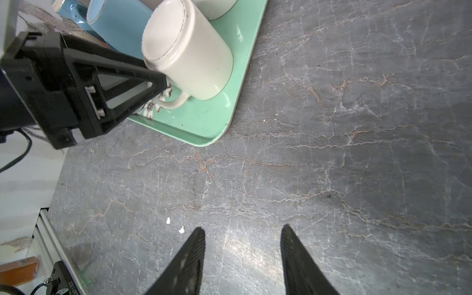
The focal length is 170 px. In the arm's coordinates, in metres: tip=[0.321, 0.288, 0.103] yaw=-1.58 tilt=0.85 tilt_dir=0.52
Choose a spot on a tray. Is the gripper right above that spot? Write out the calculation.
Tray: at (197, 123)
Going straight down, the gripper lands at: (239, 236)
Error right in the picture ~ -0.117 m
Error up in the picture ~ 0.109 m
Picture right, in the arm's axes = (cos(yaw), sin(yaw)) = (cos(-1.58), sin(-1.58)) = (-0.009, -1.000)
Picture up, in the arm's axes = (-sin(yaw), cos(yaw)) = (1.000, -0.009)
Move = error right * picture right + error up * picture up = -0.117 * (-0.009, -1.000) + 0.109 * (1.000, -0.009) = (0.110, 0.116) m
Goal = tip + move = (0.321, 0.288) + (0.110, 0.116) = (0.431, 0.404) m
Length of the move = sqrt(0.110**2 + 0.116**2) = 0.160 m
Lined up (within 0.02 m)? 0.160 >= 0.02, so no
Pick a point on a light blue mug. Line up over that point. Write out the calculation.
Light blue mug: at (117, 19)
Going straight down, the gripper lands at: (239, 236)
Error right in the picture ~ -0.176 m
Error up in the picture ~ 0.225 m
Picture right, in the arm's axes = (cos(yaw), sin(yaw)) = (cos(-1.58), sin(-1.58)) = (-0.009, -1.000)
Picture up, in the arm's axes = (-sin(yaw), cos(yaw)) = (1.000, -0.009)
Move = error right * picture right + error up * picture up = -0.176 * (-0.009, -1.000) + 0.225 * (1.000, -0.009) = (0.227, 0.174) m
Goal = tip + move = (0.321, 0.288) + (0.227, 0.174) = (0.548, 0.462) m
Length of the move = sqrt(0.227**2 + 0.174**2) = 0.286 m
Lined up before moving (within 0.02 m)? 0.286 >= 0.02, so no
